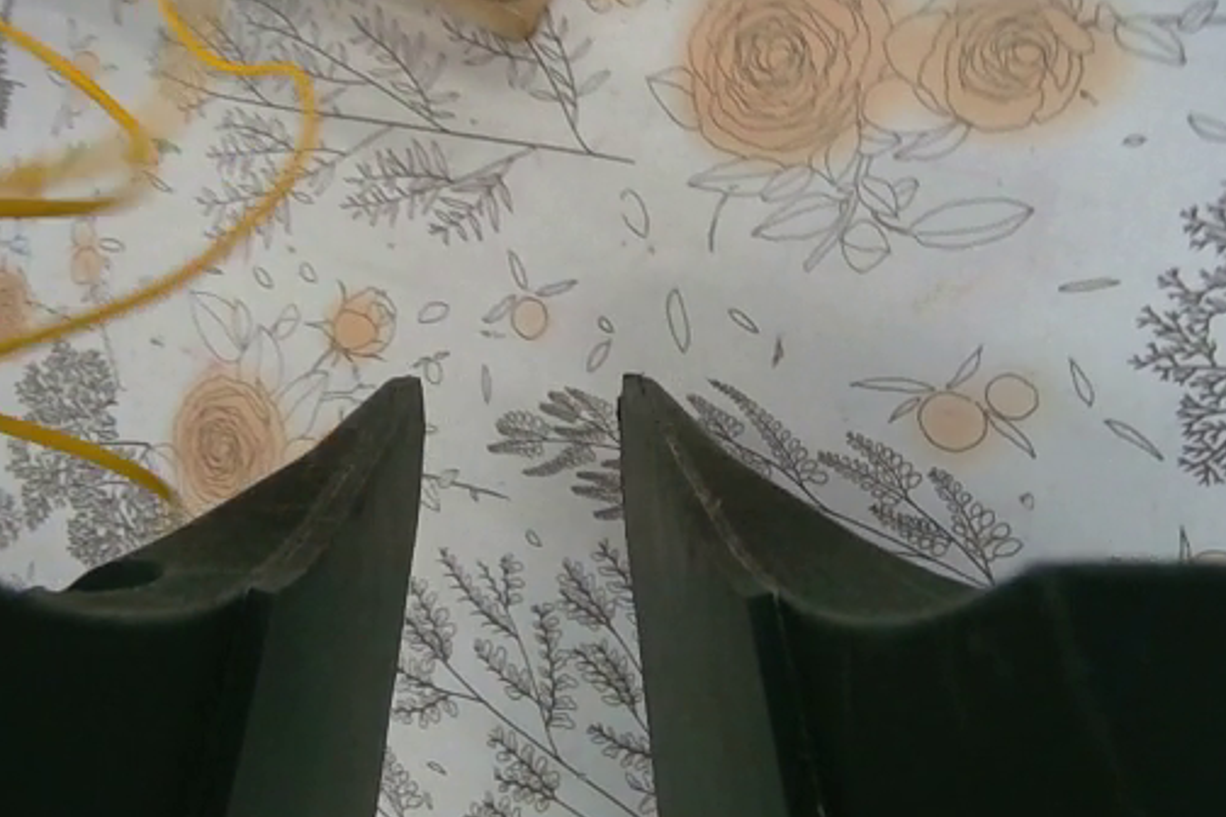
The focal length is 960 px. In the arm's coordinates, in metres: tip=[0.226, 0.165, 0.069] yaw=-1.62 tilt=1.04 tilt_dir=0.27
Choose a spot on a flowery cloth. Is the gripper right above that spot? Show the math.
Flowery cloth: at (893, 142)
Going straight down, the gripper lands at: (655, 389)
Gap right in the picture ≈ 0.049 m
Gap up in the picture ≈ 0.047 m
Picture right, in the arm's axes = (cos(yaw), sin(yaw)) = (cos(-1.62), sin(-1.62)) = (-0.049, -0.999)
Picture up, in the arm's axes = (-sin(yaw), cos(yaw)) = (0.999, -0.049)
Move = gap right × picture right + gap up × picture up = 0.049 × (-0.049, -0.999) + 0.047 × (0.999, -0.049) = (0.045, -0.051) m
New position = tip + move = (0.226, 0.165) + (0.045, -0.051) = (0.271, 0.114) m
Length of the move = √(0.045² + (-0.051)²) = 0.068 m
Lined up (within 0.02 m)? 0.068 ≥ 0.02, so no
